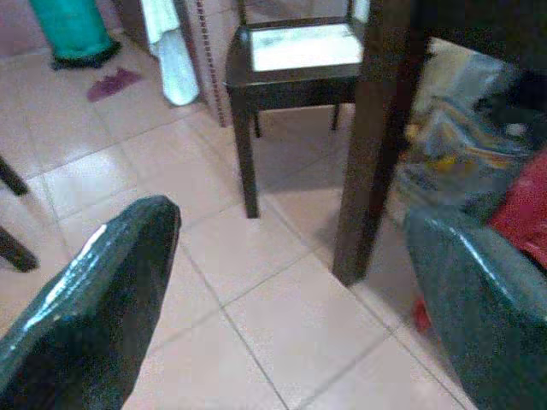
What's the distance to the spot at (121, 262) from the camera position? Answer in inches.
I'd estimate 2.6 in.
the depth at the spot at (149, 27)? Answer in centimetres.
It's 115.5 cm away.
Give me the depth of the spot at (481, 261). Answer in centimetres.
The spot at (481, 261) sits about 6.7 cm away.
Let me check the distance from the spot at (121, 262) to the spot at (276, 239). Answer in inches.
35.2 in
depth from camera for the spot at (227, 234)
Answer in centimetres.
About 97.5 cm from the camera.
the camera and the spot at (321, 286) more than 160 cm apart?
nope
